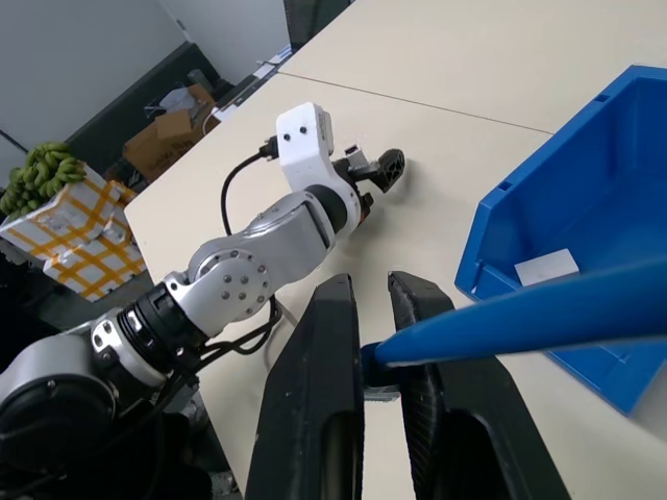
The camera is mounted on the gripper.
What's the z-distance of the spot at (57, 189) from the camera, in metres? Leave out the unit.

1.64

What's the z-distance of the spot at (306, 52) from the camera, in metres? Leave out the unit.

0.76

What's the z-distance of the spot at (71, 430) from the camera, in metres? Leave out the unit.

0.24

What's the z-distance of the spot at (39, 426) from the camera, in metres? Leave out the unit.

0.23

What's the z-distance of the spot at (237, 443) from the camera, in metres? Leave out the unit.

0.32

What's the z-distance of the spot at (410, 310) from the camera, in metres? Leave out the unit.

0.08

